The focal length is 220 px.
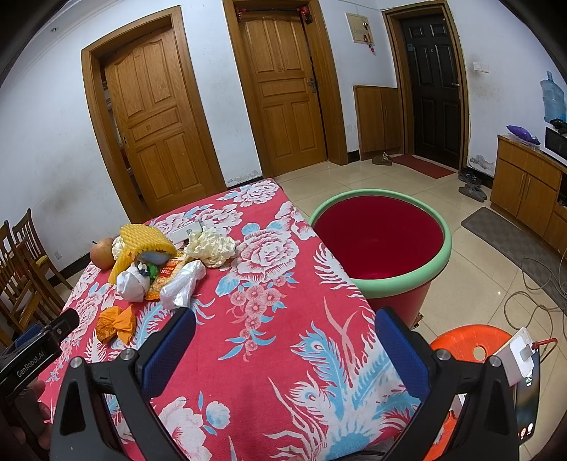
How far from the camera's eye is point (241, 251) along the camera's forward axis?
31.3 cm

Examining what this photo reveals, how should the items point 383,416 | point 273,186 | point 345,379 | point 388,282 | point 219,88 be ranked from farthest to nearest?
1. point 219,88
2. point 273,186
3. point 388,282
4. point 345,379
5. point 383,416

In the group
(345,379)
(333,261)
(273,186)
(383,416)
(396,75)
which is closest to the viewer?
(383,416)

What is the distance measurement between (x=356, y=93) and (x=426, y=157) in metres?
1.210

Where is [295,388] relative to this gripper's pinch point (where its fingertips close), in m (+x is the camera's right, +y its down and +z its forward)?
(0.008, 0.077, 0.018)

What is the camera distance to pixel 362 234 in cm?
44.8

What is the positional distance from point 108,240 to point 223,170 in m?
1.617

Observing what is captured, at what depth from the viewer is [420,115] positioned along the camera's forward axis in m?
1.915

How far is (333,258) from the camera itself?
0.263 meters

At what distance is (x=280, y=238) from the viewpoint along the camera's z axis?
1.052 feet

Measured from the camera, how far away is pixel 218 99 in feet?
4.774

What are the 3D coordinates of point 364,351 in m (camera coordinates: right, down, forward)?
(0.068, 0.089, 0.160)

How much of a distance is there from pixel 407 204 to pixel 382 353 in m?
0.311

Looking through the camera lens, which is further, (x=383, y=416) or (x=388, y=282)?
(x=388, y=282)

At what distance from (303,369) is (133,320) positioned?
0.717ft

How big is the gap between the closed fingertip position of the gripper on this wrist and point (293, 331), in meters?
0.077

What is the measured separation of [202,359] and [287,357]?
0.271ft

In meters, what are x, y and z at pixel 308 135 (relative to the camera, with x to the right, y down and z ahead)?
(0.269, -1.235, 2.192)

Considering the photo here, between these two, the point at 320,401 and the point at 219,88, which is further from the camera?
the point at 219,88

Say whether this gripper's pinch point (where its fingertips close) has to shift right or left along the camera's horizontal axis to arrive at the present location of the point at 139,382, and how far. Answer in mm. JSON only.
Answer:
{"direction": "left", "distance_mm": 53}

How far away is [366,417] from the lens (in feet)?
0.376

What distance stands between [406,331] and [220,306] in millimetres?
201

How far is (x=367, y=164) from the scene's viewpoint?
2159 millimetres

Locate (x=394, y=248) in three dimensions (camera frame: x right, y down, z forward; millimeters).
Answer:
(242, 5, 437)

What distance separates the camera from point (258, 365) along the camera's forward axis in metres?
0.169

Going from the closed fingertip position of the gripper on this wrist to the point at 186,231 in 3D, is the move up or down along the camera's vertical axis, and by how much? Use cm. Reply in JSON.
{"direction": "up", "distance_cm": 5.8}

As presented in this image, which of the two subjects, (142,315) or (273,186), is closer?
(142,315)
